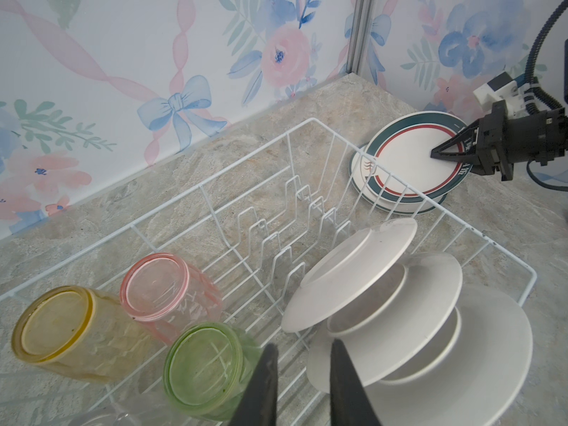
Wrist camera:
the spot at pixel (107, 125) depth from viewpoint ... 0.432 metres
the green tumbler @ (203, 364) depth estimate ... 0.199 metres
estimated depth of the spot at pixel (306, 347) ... 0.290 metres
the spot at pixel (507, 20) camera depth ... 0.415 metres
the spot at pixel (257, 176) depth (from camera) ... 0.465 metres
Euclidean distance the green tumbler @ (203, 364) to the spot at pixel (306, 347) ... 0.136 metres
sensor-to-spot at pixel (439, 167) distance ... 0.388 metres
